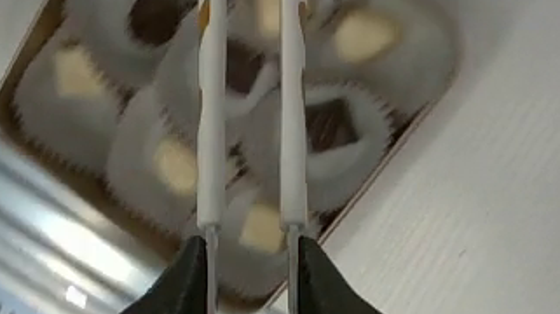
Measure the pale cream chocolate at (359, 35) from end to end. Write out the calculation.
Physical size ≈ 3.3 cm
Endpoints: (333, 44), (396, 23)
Size in the image = sqrt((396 - 333)^2 + (44 - 23)^2) = 66 px
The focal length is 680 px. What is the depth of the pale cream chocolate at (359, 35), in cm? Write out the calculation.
Distance from the camera = focal length * physical size / size in the image = 680 * 3.3 / 66 = 34.0 cm
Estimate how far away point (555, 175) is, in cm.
35.5
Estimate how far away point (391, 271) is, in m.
0.39
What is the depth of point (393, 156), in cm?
37.2
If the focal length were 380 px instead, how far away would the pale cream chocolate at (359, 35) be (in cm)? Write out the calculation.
Distance from the camera = focal length * physical size / size in the image = 380 * 3.3 / 66 = 19.0 cm
